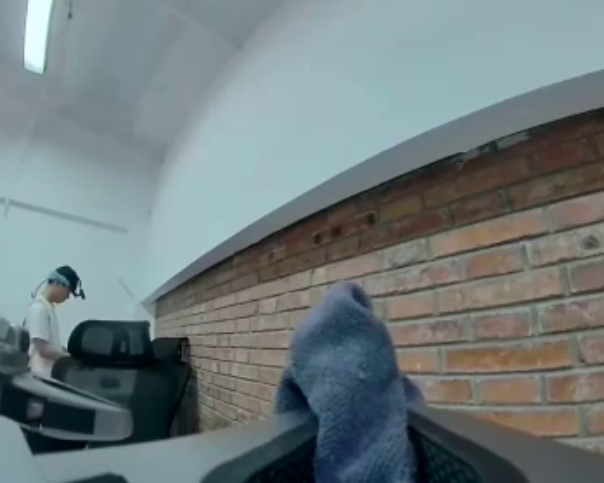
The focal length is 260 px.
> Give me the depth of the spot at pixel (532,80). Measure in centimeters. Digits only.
28.2
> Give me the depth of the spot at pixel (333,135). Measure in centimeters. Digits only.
62.0
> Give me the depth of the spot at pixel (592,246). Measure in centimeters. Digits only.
25.7
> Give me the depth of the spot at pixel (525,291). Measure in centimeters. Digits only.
33.1
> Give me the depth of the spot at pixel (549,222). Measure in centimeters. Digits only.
32.4
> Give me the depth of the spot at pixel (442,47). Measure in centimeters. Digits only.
43.8
